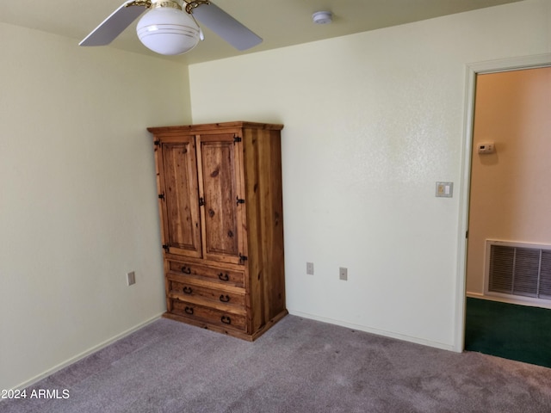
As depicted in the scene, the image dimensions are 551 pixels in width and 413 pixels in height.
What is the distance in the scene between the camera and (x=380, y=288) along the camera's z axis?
2.89 meters

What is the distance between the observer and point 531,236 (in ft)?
11.0

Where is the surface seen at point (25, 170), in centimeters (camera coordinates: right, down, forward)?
(-160, -23, 234)

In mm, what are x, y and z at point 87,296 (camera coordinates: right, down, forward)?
(-1413, 676, 2744)

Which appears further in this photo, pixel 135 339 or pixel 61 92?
pixel 135 339

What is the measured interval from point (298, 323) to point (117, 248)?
164cm

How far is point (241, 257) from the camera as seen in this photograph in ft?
9.39

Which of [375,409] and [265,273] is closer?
[375,409]

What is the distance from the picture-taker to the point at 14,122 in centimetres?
229

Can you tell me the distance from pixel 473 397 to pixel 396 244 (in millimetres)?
1068

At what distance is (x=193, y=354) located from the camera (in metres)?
2.73

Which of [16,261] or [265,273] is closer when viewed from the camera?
[16,261]

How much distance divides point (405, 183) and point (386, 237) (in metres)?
0.44

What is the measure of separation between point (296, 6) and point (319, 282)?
211 cm

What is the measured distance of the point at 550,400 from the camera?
6.92ft

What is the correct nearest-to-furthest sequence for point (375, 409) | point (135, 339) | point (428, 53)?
point (375, 409) → point (428, 53) → point (135, 339)

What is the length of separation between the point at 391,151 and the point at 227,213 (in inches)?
52.2

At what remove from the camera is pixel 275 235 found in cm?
314

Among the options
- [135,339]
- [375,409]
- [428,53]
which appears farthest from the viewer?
[135,339]

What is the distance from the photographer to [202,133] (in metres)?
2.85

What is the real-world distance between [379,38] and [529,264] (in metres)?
2.51

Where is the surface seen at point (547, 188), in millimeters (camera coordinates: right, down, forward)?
(2411, -157, 3242)

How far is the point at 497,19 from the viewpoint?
2260 millimetres
